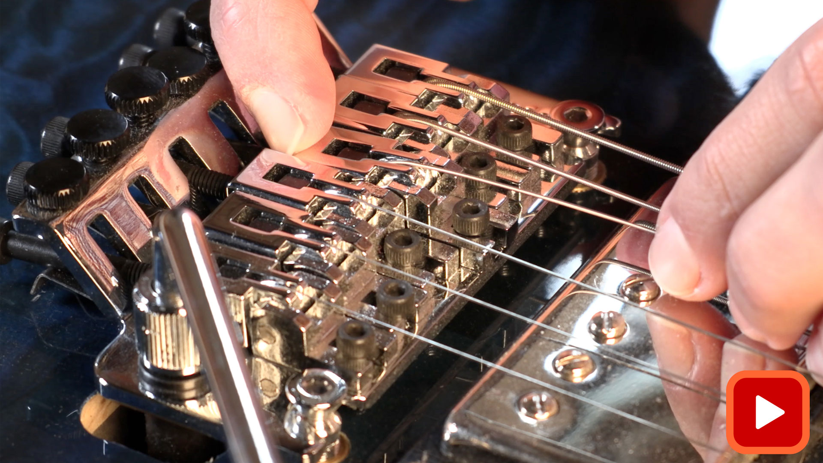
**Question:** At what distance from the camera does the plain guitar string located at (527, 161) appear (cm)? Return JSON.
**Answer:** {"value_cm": 24.5}

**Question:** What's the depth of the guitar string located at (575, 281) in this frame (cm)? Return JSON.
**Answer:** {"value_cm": 22.9}

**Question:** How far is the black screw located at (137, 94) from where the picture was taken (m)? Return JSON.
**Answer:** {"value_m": 0.244}

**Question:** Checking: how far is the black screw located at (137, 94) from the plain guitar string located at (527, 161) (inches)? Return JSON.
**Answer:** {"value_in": 2.3}

